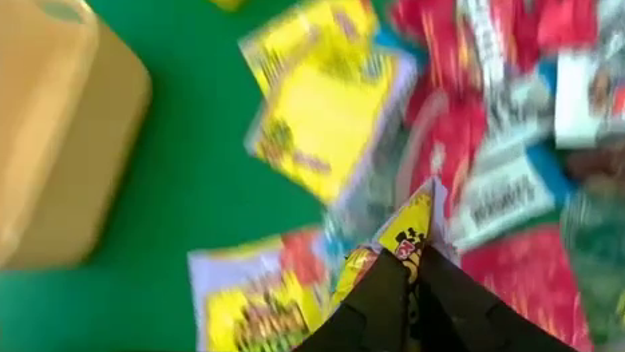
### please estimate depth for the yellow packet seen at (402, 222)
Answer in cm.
10.2 cm

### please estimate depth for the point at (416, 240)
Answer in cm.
9.8 cm

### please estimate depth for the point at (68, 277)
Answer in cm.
27.6 cm

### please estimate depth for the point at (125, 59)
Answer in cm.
25.6 cm

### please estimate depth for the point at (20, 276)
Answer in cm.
28.9 cm

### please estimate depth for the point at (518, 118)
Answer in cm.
20.0 cm

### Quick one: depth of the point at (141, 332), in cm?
25.1 cm

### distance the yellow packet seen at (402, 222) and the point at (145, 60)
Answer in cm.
25.1 cm

